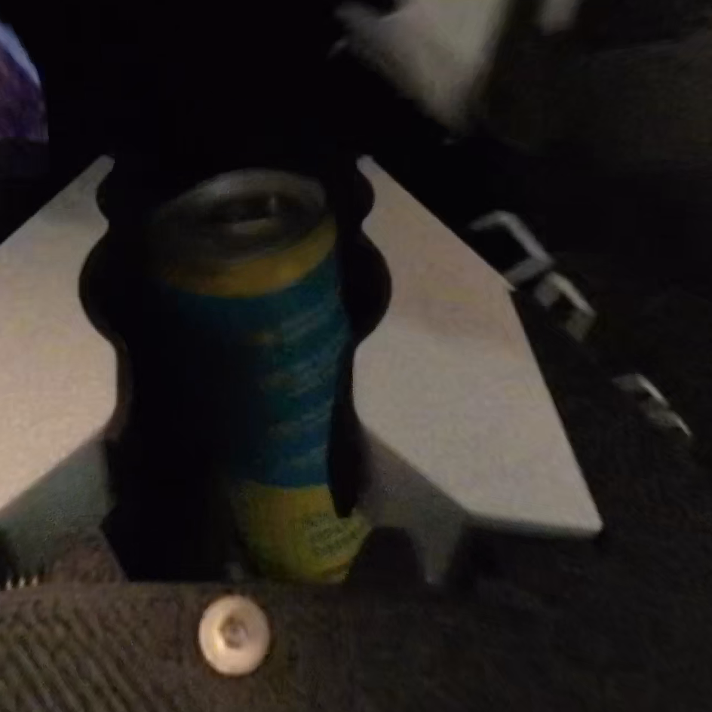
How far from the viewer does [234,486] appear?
143 millimetres

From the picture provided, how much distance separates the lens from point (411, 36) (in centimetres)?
9.9

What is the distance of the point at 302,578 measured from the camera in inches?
5.96

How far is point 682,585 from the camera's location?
7.1cm

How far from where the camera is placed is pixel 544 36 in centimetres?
11.2

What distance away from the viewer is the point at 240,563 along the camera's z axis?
158mm

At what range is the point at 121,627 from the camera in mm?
54

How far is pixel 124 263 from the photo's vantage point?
0.11 m
